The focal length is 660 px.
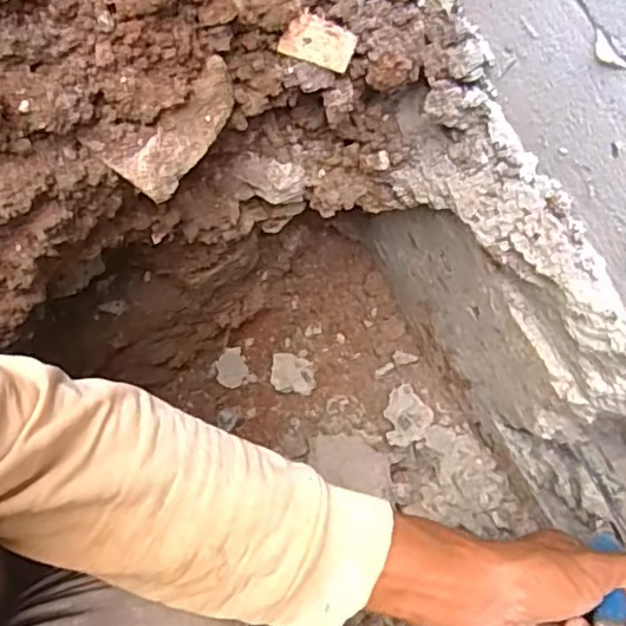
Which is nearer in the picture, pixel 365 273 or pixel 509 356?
pixel 509 356

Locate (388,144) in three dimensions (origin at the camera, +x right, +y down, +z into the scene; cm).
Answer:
(4.5, -10.2, 39.5)

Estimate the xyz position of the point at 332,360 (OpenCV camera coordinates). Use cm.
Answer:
(1.8, 4.5, 64.9)

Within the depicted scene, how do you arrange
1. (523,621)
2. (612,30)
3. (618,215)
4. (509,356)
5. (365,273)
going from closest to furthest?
(612,30)
(618,215)
(523,621)
(509,356)
(365,273)

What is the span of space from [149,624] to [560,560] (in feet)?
0.75

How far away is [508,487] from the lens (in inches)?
23.32

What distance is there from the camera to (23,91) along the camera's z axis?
0.911ft

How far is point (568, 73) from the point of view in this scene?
0.30 metres

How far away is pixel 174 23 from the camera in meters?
0.30

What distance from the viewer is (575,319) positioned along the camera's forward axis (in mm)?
361

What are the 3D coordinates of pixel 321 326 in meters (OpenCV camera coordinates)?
(0.008, 0.012, 0.648)

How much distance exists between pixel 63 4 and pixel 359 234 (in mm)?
368

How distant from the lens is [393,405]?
61.9 centimetres

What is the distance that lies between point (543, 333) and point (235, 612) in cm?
23.4

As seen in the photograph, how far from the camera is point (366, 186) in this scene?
1.426ft

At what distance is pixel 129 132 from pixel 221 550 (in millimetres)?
211

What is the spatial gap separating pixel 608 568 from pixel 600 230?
203 millimetres

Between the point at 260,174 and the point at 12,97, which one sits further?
the point at 260,174

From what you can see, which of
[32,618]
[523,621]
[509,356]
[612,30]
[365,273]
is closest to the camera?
[612,30]

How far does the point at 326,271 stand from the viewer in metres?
0.62

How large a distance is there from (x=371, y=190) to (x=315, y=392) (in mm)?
263

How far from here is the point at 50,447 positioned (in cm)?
29.8

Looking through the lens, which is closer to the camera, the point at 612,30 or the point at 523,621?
the point at 612,30
